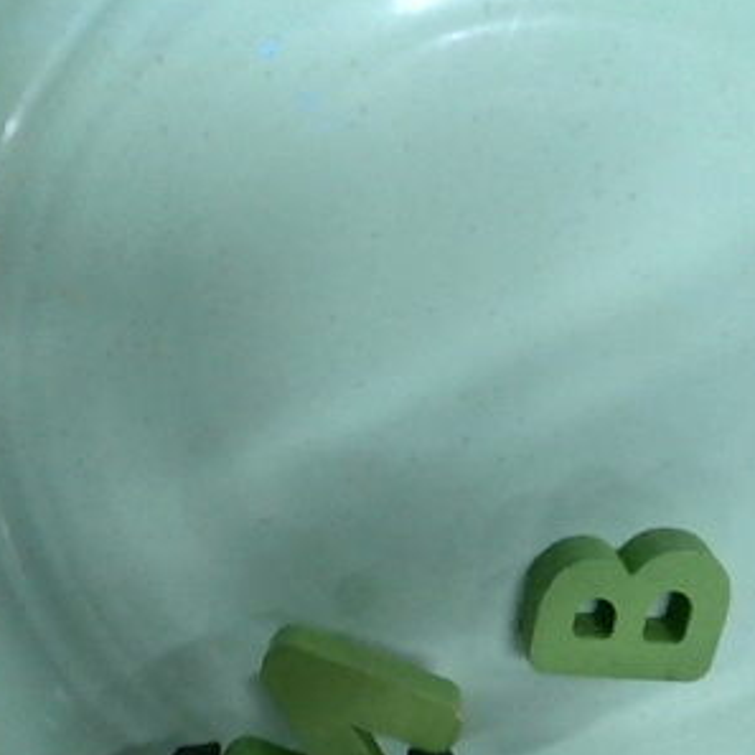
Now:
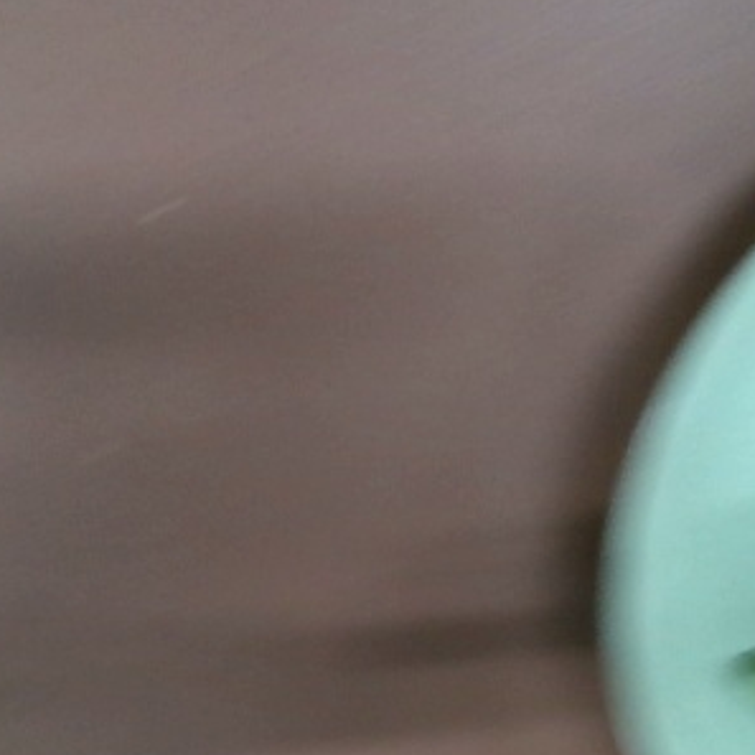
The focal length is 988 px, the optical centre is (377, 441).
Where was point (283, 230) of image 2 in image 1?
out of view
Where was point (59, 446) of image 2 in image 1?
out of view
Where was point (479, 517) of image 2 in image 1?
out of view
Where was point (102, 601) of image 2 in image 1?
out of view
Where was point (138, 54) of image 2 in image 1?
out of view
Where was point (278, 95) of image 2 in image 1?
out of view
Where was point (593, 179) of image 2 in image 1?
out of view
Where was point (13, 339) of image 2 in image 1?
out of view
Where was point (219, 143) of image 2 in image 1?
out of view
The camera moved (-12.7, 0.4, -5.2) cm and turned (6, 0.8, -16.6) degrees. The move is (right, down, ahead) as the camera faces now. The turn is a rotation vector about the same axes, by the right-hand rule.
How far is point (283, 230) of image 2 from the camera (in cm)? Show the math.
In image 1: out of view, so can't triangulate
Estimated depth ≈ 19.2 cm
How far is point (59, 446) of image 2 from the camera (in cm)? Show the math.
In image 1: out of view, so can't triangulate
Estimated depth ≈ 20.7 cm
